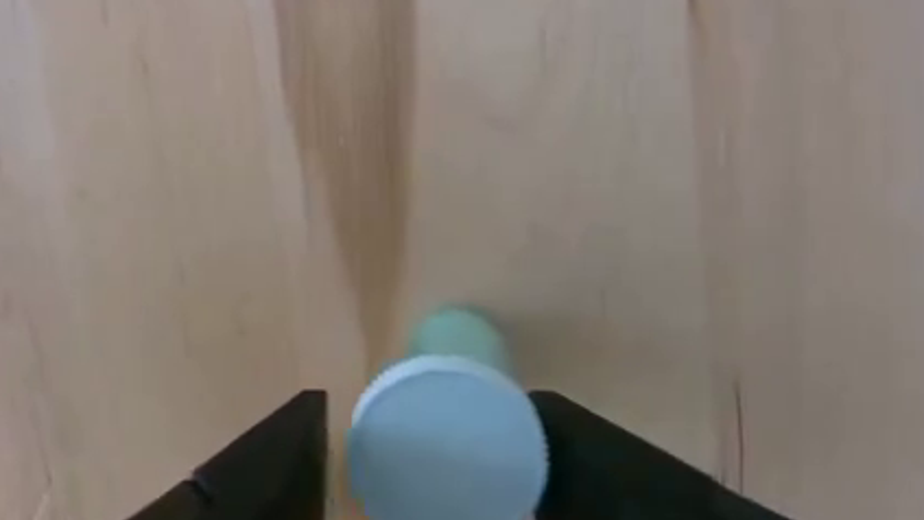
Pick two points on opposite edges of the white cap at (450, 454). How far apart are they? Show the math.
Actual size ≈ 2.3 cm
Opposite edges: (348, 454), (545, 454)
Size in the image = 545 - 348 = 197 px
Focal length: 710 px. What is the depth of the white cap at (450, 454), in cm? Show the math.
Depth = focal length · actual size / size in the image = 710 · 2.3 / 197 = 8.3 cm
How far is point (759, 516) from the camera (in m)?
0.07
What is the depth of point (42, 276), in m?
0.15
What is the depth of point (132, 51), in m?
0.15
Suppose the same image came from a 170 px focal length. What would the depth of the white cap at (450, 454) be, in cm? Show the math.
Depth = focal length · actual size / size in the image = 170 · 2.3 / 197 = 2.0 cm
